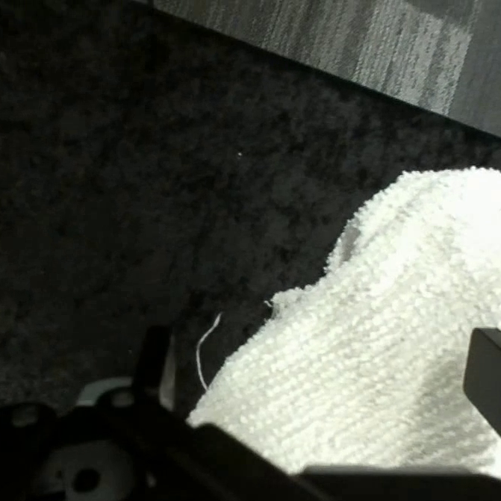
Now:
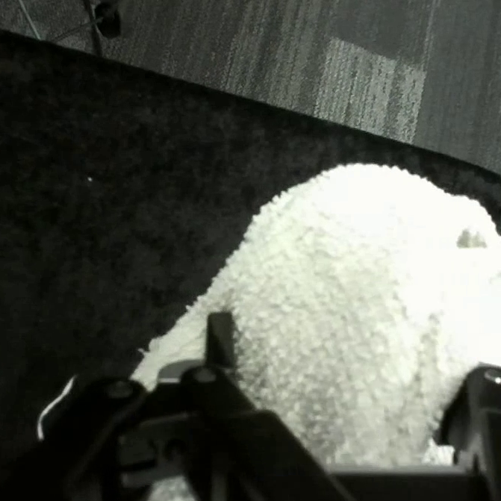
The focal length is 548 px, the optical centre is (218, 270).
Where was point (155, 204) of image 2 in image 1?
[290, 178]
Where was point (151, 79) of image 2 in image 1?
[294, 72]
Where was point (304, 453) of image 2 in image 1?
on the gripper
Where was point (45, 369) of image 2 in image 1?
[201, 303]
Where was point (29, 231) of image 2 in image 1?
[194, 194]
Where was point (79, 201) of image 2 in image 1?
[233, 172]
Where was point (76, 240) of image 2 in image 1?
[229, 204]
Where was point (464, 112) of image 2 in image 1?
out of view
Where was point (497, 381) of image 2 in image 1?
on the gripper
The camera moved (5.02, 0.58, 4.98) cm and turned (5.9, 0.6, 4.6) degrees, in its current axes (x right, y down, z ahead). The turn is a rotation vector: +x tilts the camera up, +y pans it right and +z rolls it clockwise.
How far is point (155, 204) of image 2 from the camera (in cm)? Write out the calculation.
Match in image 1: (290, 178)
Lens distortion: small
Corrected for the turn = (290, 178) rotated by (-5.9, -0.6, -4.6) degrees = (278, 230)
Disparity in x = 278 - 155 = 123 px
Pixels from centre = 278 - 218 = 60 px
Depth = (focal length * move right - pixels from centre * move ahead) / disparity = (548 * 5.02 - 60 * 4.98) / 123 = (2750.96 - 298.8) / 123 = 2452.16 / 123 = 19.9 cm
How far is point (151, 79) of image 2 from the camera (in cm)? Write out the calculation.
Match in image 1: (294, 72)
Lens distortion: small
Corrected for the turn = (294, 72) rotated by (-5.9, -0.6, -4.6) degrees = (273, 129)
Disparity in x = 273 - 151 = 122 px
Pixels from centre = 273 - 218 = 55 px
Depth = (focal length * move right - pixels from centre * move ahead) / disparity = (548 * 5.02 - 55 * 4.98) / 122 = (2750.96 - 273.9) / 122 = 2477.06 / 122 = 20.3 cm
